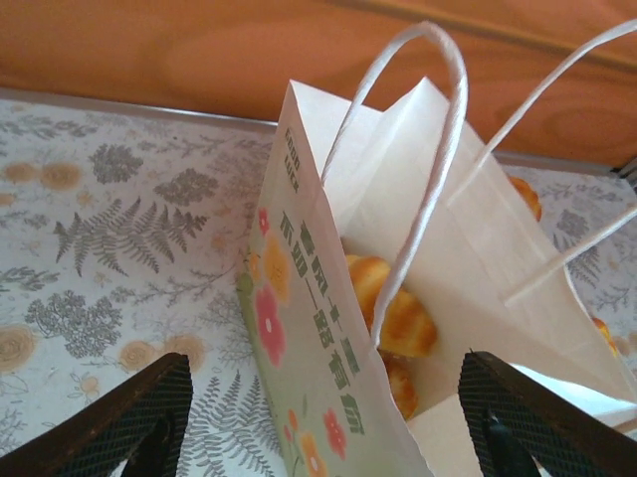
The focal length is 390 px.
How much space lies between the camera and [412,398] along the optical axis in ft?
0.956

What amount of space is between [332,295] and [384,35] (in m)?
0.445

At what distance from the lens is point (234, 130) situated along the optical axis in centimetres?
54.7

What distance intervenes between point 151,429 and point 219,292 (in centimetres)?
34.3

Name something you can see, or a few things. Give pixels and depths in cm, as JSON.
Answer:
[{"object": "bag", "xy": [328, 328], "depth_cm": 20.9}]

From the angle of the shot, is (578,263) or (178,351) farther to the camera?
(578,263)

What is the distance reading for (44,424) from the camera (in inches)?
12.33

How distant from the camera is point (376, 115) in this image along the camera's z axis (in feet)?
0.767

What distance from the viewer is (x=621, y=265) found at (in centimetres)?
61.8

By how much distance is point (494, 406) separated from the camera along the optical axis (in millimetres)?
80

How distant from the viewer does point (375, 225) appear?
338 mm

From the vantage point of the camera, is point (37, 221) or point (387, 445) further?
point (37, 221)

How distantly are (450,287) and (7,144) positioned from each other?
497 millimetres

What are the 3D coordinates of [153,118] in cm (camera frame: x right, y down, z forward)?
(-22.2, -15.9, 51.8)

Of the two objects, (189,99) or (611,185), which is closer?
(189,99)

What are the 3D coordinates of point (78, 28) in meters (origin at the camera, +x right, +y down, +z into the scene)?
(-0.284, -0.247, 0.453)

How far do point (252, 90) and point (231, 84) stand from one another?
0.030 metres

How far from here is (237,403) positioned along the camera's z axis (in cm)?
36.1
